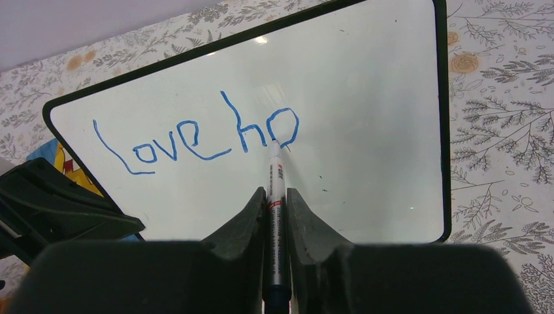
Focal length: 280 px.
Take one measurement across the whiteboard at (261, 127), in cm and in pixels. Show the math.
Real size: about 28.8 cm
Edge pixels: (60, 137), (439, 119)
Apparent size = sqrt((439 - 60)^2 + (137 - 119)^2) = 379 px
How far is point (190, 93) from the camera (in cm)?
19.2
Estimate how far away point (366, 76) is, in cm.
16.5
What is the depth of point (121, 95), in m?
0.201
